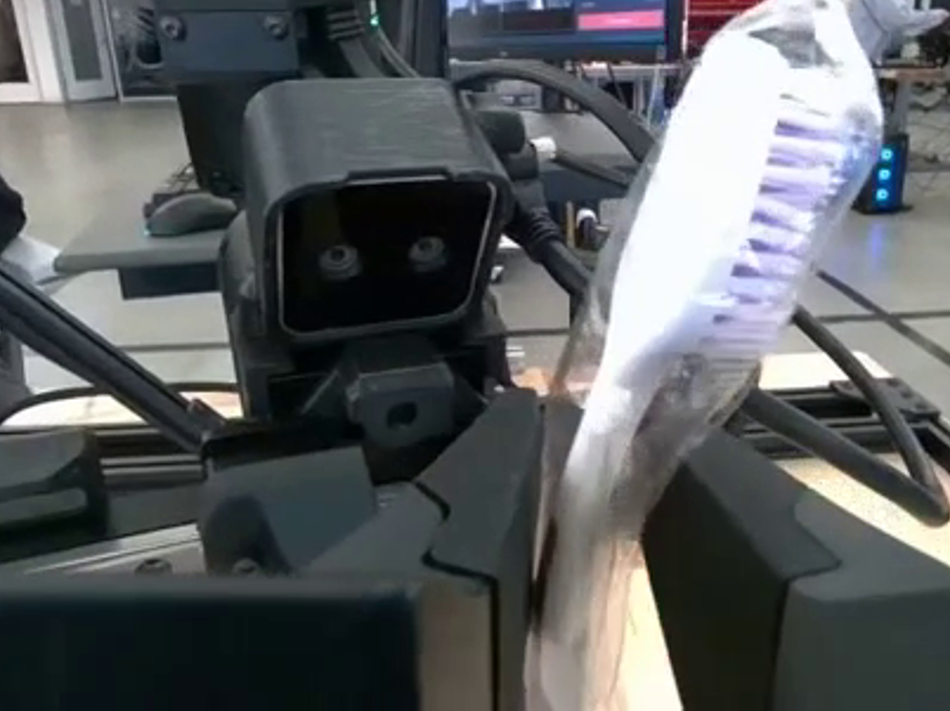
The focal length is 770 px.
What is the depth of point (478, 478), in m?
0.076
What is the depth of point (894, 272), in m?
3.631
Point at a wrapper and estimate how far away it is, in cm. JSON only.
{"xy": [752, 178], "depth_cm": 7.2}
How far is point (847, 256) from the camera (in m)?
3.878
